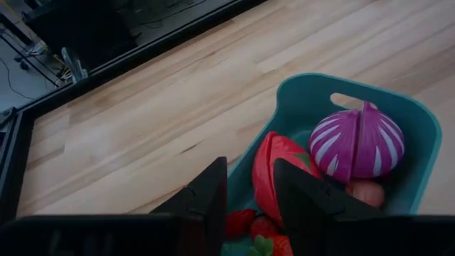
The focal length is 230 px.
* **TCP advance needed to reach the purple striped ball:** 3.3 centimeters
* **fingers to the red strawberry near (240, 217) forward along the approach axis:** 3.3 centimeters
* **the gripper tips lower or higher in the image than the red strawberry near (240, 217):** Higher
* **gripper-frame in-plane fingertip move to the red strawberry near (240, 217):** Left by 0.2 centimeters, down by 5.6 centimeters
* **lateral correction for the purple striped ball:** Right by 6.7 centimeters
